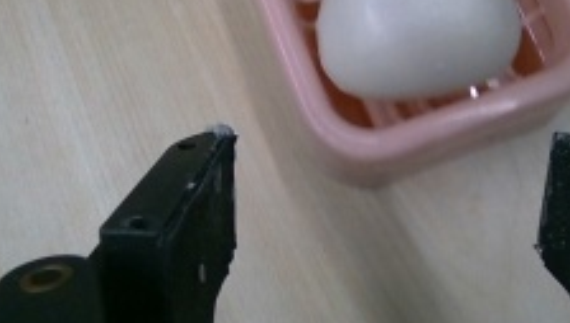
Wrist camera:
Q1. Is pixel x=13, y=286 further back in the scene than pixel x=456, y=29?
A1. No.

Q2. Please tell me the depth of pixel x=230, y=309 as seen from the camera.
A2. 16.4 centimeters.

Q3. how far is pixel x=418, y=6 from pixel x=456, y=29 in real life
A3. 1.1 centimeters.

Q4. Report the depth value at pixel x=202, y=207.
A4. 8.2 centimeters.

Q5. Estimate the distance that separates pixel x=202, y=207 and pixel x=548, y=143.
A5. 12.4 centimeters.

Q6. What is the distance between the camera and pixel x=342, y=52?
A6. 13.3 centimeters.

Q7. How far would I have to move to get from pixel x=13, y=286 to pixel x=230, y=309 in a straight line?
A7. 10.1 centimeters.

